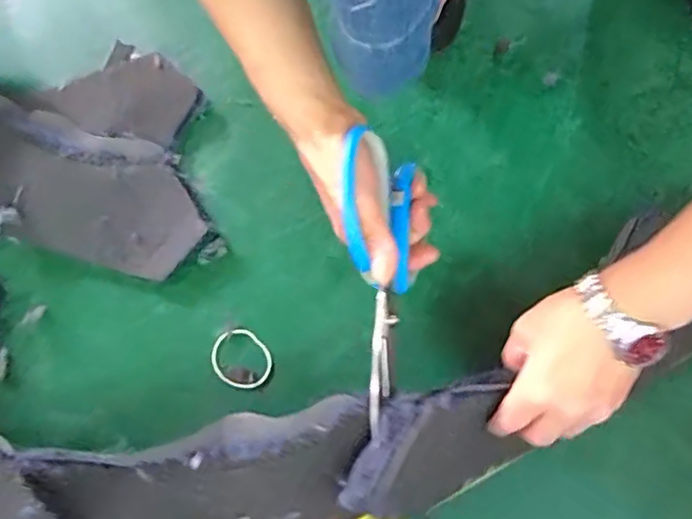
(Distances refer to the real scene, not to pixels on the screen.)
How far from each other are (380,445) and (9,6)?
0.485 m

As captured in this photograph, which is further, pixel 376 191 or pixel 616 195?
pixel 616 195

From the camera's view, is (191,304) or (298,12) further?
(191,304)

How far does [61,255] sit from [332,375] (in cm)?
22.6

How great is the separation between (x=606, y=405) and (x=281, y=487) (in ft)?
0.718

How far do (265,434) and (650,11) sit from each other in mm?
460

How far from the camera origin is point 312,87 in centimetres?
35.1

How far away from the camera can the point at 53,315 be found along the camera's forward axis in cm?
47.5

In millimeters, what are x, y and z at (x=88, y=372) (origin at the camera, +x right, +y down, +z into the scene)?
(-195, 87, 470)

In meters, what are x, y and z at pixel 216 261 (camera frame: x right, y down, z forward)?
(-0.100, 0.002, 0.473)

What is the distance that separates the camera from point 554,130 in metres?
0.473

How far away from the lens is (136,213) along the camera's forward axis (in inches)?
18.70

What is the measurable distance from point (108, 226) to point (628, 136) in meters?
0.422

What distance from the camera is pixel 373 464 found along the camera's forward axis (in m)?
0.365

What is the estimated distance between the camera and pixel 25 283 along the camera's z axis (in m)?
0.478

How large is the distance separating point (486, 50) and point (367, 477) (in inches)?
14.06

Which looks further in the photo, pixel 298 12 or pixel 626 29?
pixel 626 29

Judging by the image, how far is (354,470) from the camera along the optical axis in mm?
378

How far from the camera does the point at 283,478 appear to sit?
0.398 meters

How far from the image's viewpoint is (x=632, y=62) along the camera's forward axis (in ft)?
1.569

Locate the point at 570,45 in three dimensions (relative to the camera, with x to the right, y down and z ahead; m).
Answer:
(0.191, -0.181, 0.486)
